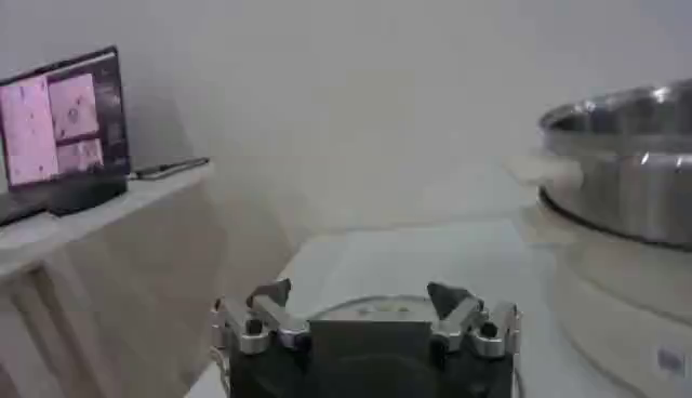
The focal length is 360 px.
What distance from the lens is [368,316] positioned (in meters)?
0.47

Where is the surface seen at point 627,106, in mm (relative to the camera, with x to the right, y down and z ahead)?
(318, -104, 396)

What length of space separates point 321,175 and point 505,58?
0.40 m

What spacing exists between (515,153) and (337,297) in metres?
0.40

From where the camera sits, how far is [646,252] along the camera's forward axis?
237 millimetres

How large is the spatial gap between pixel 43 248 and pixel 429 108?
1.960 ft

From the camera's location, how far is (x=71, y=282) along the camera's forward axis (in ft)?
3.67

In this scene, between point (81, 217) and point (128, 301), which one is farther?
point (128, 301)

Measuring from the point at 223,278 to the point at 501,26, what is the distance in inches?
32.81

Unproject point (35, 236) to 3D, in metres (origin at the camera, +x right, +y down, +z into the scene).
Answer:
(-0.359, 0.043, 0.411)

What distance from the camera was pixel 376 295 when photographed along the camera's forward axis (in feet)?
1.69

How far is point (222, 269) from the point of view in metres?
0.93

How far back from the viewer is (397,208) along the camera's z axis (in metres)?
0.73

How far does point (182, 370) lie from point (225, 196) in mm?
647

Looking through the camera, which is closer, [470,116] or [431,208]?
[470,116]

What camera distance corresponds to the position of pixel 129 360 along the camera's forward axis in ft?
3.85

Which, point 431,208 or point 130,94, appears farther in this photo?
point 130,94

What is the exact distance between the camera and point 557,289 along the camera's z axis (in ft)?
1.20

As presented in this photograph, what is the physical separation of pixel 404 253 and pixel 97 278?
97.5 centimetres

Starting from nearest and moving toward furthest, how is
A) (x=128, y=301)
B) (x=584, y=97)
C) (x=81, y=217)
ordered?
(x=81, y=217) < (x=584, y=97) < (x=128, y=301)

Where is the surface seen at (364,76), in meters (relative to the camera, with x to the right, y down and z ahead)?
(0.039, -0.230, 0.664)

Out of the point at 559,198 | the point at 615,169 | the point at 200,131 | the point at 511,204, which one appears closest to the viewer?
the point at 615,169

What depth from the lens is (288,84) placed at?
28.02 inches
